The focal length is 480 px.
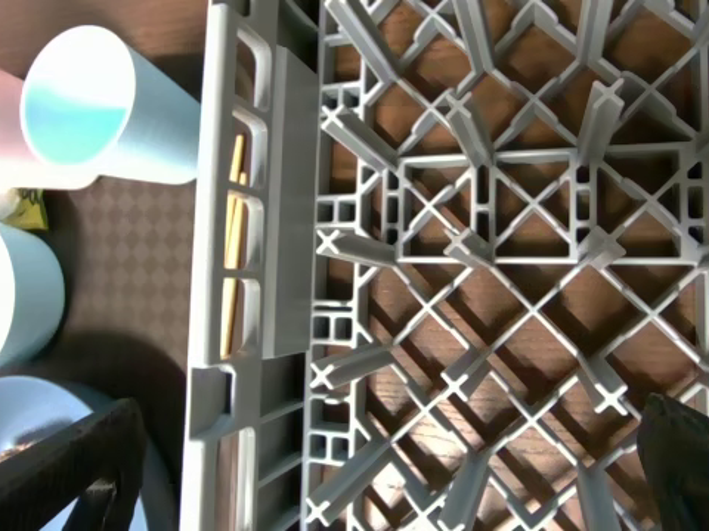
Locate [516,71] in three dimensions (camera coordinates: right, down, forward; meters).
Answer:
(0.089, -0.106, 0.254)

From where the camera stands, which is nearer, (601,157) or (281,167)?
(601,157)

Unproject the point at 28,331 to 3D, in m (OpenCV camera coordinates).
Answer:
(-0.218, 0.044, 0.341)

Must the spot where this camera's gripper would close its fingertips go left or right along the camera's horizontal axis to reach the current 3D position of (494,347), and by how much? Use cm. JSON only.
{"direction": "right", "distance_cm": 6.4}

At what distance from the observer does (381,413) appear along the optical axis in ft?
0.898

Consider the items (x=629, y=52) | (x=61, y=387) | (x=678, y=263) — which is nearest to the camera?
(x=678, y=263)

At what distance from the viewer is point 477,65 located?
24.6cm

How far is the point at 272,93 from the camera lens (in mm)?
250

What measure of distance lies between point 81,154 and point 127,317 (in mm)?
117

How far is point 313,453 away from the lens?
0.905ft

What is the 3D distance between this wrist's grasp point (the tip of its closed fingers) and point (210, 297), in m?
0.134

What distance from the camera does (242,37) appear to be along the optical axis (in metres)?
0.232

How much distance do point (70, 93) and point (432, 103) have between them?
20.8cm

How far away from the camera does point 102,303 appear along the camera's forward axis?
356mm

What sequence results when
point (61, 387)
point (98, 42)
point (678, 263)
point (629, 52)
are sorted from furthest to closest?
point (61, 387)
point (98, 42)
point (629, 52)
point (678, 263)

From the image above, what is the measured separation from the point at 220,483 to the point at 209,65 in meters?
0.189

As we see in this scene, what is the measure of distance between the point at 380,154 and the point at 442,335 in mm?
103

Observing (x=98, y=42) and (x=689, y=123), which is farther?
(x=98, y=42)

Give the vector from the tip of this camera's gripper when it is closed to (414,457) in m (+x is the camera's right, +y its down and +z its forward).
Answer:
(0.026, 0.073, 0.170)

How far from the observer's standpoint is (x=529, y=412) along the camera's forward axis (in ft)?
0.748

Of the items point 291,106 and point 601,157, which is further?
point 291,106

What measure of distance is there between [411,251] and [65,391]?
8.83 inches

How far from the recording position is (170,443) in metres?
0.326

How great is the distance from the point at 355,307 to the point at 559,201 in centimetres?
12.3

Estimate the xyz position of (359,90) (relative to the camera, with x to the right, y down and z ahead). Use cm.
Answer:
(0.4, -10.2, 27.8)

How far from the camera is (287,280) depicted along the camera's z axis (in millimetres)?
257

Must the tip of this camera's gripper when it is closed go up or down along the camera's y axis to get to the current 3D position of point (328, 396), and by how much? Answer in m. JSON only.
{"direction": "down", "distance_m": 0.040}
